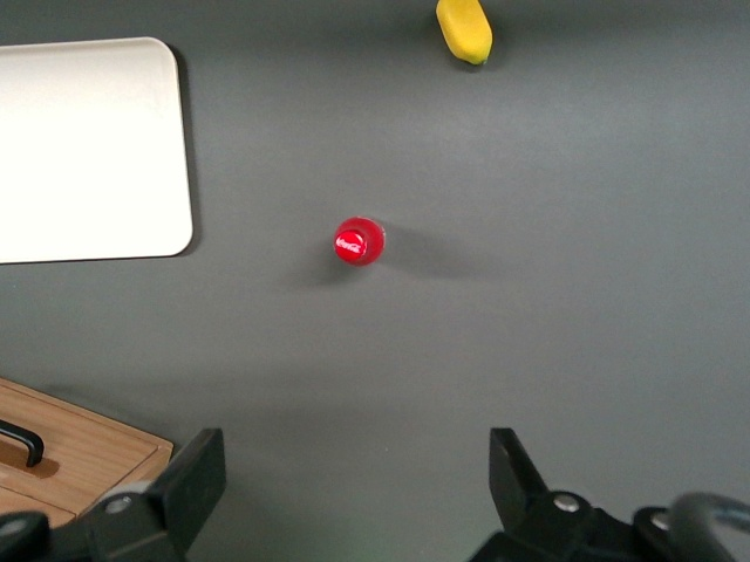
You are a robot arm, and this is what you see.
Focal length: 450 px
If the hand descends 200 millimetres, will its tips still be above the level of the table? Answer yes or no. yes
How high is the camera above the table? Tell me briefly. It's 569 millimetres up.
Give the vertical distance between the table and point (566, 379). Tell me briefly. It's 0 millimetres up.
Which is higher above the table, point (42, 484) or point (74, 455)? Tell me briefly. It's point (42, 484).
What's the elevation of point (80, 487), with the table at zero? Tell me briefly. Its height is 111 millimetres.
